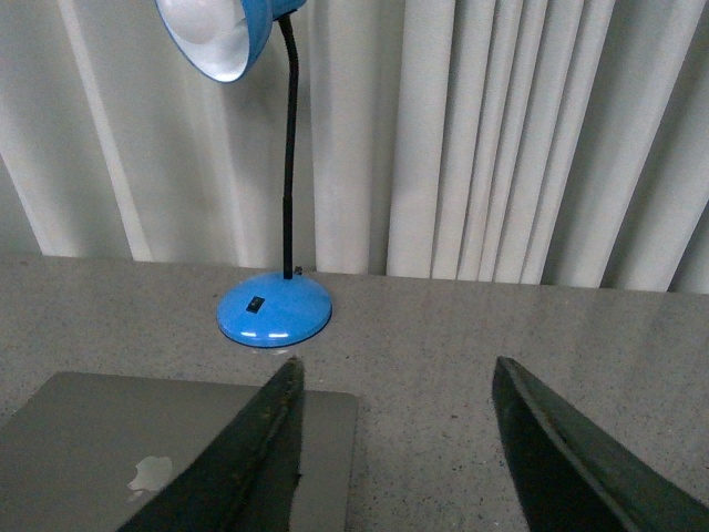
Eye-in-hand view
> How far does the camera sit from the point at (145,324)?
Roughly 20.7 in.
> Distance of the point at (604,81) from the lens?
Approximately 20.0 in.
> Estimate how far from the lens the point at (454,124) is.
About 19.6 in from the camera.
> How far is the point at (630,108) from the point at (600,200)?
They're about 4.5 in apart.
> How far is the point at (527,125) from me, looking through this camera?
The depth is 19.7 in.
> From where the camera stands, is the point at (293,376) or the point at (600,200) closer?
The point at (293,376).
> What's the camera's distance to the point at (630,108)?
Approximately 19.6 in.
